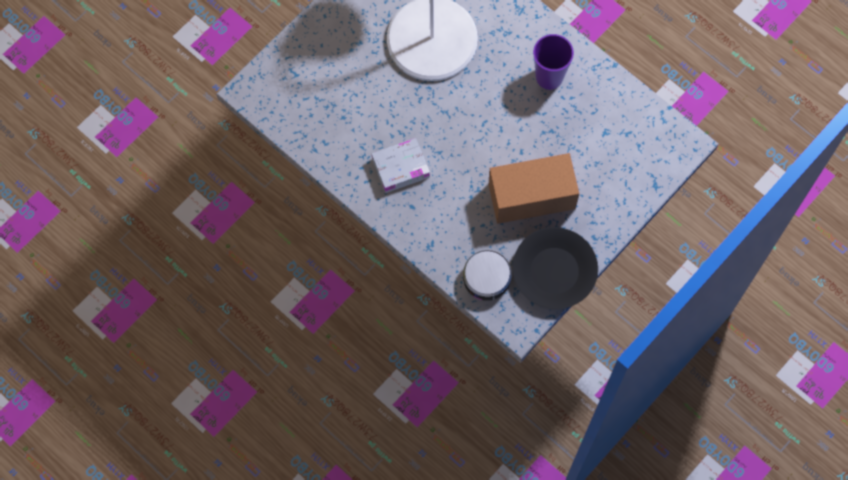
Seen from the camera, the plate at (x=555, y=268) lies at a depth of 284 cm.
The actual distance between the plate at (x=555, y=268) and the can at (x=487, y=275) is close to 13 cm.
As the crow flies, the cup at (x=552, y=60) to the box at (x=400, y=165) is 35 cm.
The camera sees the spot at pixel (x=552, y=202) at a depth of 282 cm.
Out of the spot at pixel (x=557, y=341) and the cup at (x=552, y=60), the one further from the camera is the spot at pixel (x=557, y=341).
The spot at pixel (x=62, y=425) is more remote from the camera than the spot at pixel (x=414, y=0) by 50 cm.
